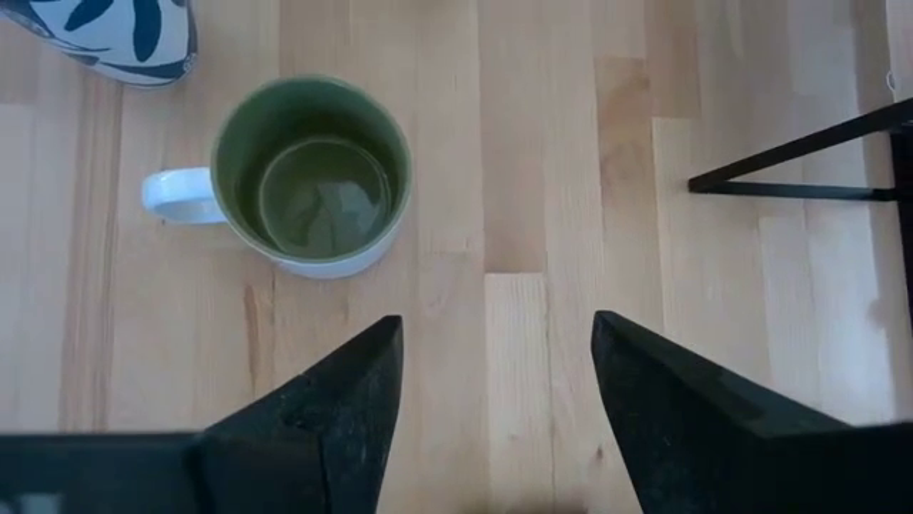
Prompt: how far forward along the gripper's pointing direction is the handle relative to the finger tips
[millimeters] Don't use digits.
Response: one hundred twenty-one millimetres

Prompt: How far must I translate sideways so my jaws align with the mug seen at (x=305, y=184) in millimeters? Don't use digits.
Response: left one hundred eight millimetres

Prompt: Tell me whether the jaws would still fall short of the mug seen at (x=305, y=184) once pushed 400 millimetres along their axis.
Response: no

